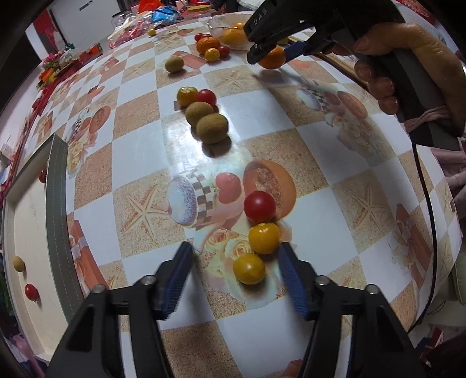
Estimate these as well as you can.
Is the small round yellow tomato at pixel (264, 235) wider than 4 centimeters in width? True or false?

False.

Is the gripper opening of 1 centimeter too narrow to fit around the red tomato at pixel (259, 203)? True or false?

True.

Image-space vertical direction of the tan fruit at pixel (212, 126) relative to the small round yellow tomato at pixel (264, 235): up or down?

Up.

